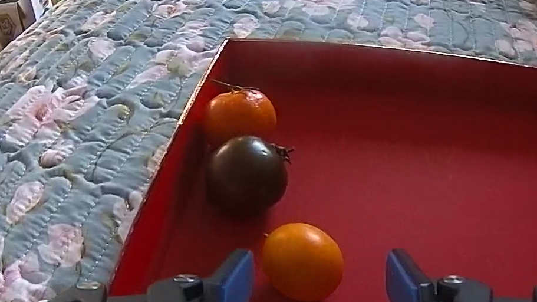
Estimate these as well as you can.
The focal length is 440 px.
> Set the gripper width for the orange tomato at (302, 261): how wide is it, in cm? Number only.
3.3
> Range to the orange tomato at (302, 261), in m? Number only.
0.154
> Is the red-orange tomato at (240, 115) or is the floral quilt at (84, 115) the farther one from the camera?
floral quilt
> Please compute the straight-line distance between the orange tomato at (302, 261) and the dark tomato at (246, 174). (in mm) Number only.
55
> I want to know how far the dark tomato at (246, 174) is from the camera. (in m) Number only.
0.193
